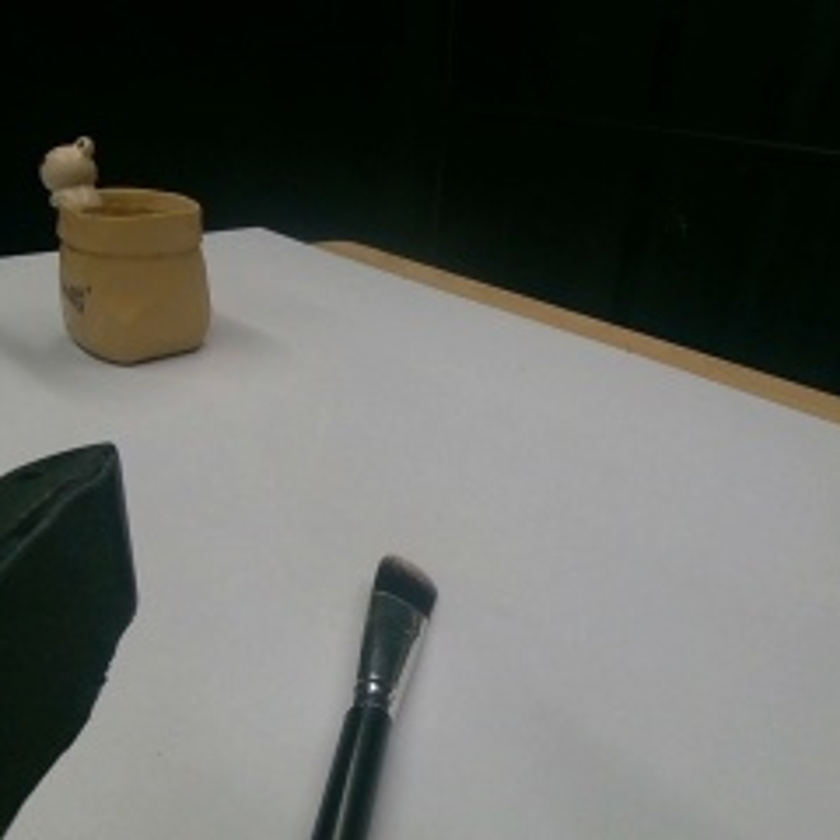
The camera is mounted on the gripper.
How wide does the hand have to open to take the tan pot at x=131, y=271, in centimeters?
7.2 centimeters
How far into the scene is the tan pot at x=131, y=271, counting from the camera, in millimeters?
380 millimeters
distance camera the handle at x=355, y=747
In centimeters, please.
18.2 centimeters
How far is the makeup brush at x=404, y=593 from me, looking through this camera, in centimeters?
23.5 centimeters
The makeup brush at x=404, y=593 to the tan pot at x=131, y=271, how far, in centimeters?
23.8 centimeters
